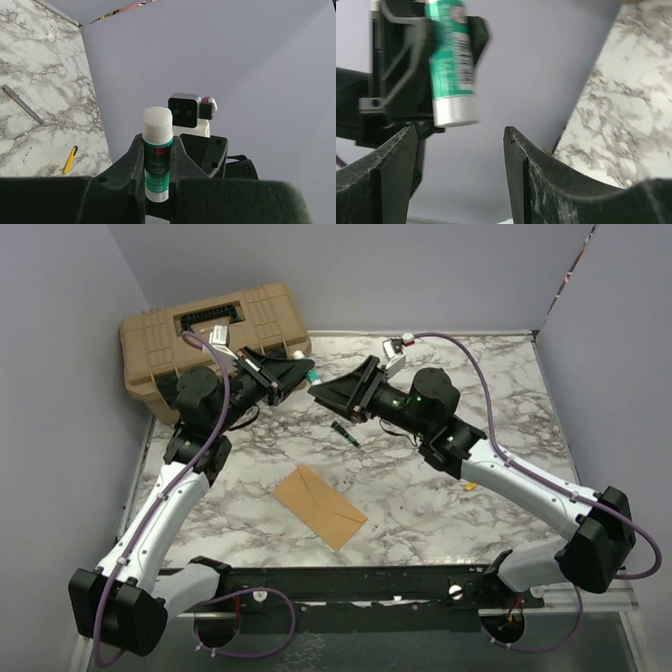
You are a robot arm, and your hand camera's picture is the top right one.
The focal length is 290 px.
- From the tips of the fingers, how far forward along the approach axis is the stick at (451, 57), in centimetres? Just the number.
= 1.5
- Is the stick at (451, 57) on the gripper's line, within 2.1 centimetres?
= no
